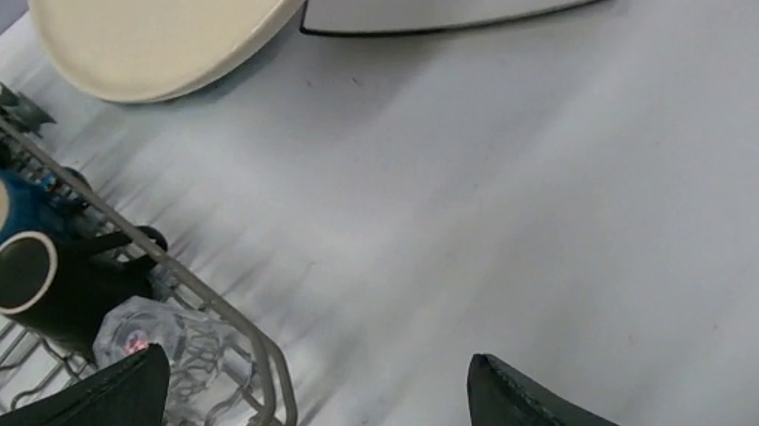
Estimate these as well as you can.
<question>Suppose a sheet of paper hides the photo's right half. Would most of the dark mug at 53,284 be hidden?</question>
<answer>no</answer>
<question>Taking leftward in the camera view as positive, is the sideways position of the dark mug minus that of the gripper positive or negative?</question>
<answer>positive</answer>
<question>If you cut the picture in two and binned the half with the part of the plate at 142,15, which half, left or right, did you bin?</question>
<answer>left</answer>
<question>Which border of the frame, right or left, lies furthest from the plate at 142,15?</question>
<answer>right</answer>
